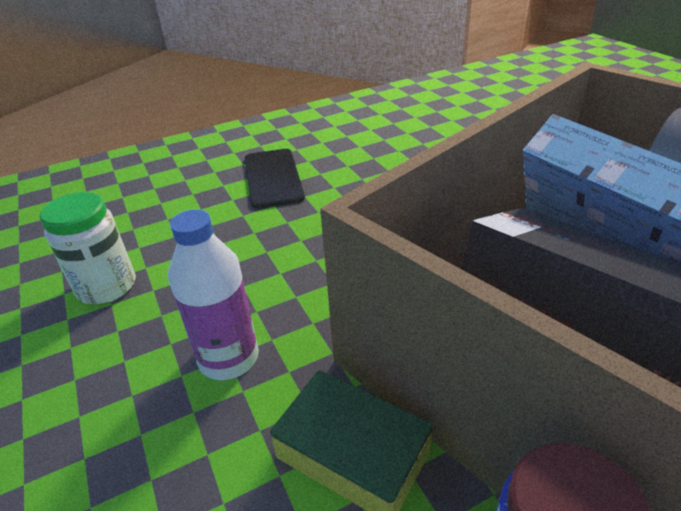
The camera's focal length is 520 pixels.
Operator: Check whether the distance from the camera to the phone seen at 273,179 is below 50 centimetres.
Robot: No
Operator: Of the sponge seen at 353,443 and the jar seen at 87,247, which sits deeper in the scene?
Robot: The jar is further.
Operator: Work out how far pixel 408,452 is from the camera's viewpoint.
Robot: I'd say 36.7 centimetres.
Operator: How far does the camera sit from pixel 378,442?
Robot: Close to 37.4 centimetres.
